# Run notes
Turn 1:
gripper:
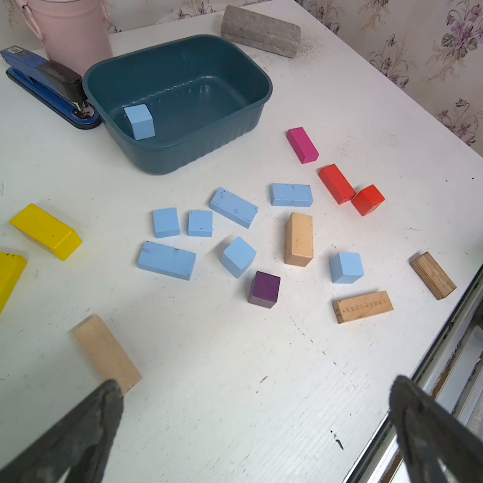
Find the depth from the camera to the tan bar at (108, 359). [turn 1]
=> About 260 millimetres.
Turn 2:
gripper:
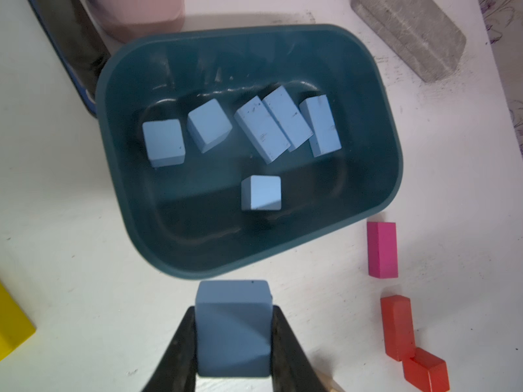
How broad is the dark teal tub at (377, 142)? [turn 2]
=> About 166 millimetres.
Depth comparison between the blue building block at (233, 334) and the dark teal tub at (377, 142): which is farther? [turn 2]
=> The dark teal tub.
